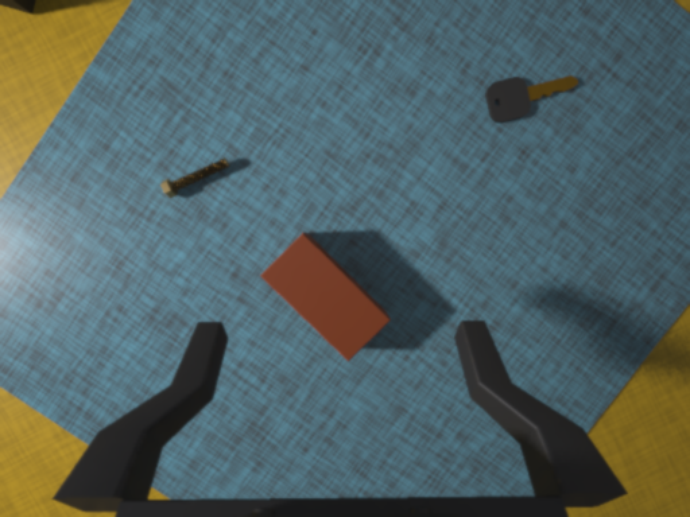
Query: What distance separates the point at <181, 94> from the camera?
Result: around 20.9 cm
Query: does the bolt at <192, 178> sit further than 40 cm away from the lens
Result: no
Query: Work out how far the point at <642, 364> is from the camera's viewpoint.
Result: around 22.5 cm
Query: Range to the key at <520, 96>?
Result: around 20.8 cm
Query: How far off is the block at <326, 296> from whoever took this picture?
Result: around 19.4 cm
